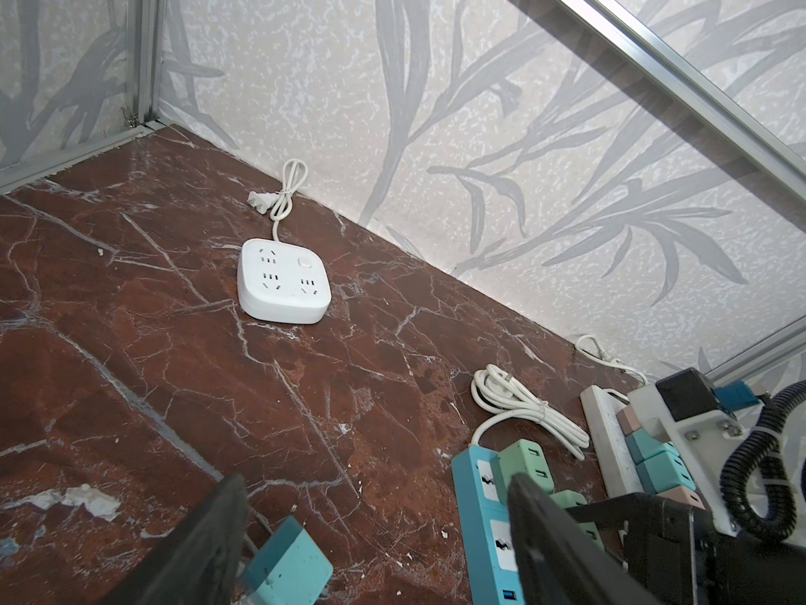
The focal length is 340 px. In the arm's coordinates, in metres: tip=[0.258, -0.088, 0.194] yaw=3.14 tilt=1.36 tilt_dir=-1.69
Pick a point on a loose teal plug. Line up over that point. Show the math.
Loose teal plug: at (288, 565)
Spot straight below the gripper: below the image
Offset right in the image ~ 0.028 m
Offset up in the image ~ 0.023 m
Image right, in the arm's axes = (cos(yaw), sin(yaw)) = (cos(3.14), sin(3.14)) = (-1.000, 0.002)
Image up, in the arm's axes = (-sin(yaw), cos(yaw)) = (-0.002, -1.000)
Move = offset right * image right + offset up * image up = 0.028 * (-1.000, 0.002) + 0.023 * (-0.002, -1.000) = (-0.028, -0.023) m
Goal = tip + move = (0.258, -0.088) + (-0.028, -0.023) = (0.230, -0.111) m
Distance to move = sqrt((-0.028)**2 + (-0.023)**2) = 0.036 m
Lined up before moving (within 0.02 m)? 0.036 >= 0.02, so no
